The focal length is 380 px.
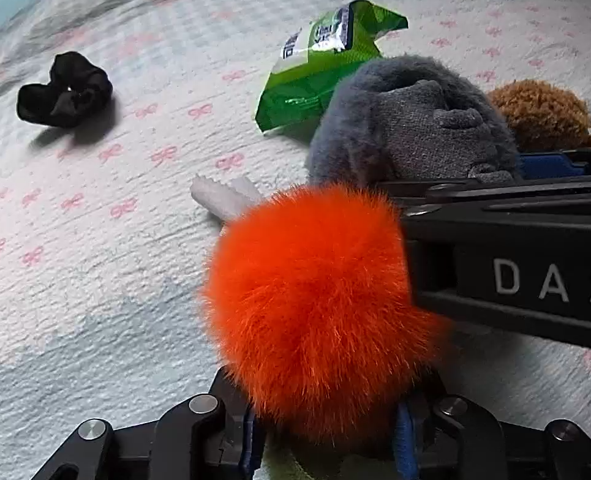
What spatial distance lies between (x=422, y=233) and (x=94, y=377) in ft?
0.477

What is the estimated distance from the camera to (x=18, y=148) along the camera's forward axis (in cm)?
23.5

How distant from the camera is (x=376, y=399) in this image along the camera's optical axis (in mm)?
76

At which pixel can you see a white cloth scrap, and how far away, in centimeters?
(225, 193), 16.9 centimeters

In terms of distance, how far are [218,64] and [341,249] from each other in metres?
0.228

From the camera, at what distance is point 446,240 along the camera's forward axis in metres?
0.063

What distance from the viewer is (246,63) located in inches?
9.84

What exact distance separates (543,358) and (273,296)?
0.406 feet

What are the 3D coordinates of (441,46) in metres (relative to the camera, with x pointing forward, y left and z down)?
(0.243, -0.108, -0.148)

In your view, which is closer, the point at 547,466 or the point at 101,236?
the point at 547,466

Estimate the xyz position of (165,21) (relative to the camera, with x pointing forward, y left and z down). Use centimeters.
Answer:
(30.9, 13.2, -21.2)

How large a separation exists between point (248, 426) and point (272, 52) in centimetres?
25.4

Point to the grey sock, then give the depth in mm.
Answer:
[415, 122], 106 mm

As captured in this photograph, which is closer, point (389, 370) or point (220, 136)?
point (389, 370)

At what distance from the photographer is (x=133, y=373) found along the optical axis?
0.457 feet

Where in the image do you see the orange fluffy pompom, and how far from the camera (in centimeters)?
[317, 306], 7.5 centimeters

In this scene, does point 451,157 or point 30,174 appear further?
point 30,174

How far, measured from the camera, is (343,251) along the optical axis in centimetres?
7.8

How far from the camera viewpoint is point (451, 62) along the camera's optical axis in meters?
0.232

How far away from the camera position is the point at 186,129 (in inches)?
8.46
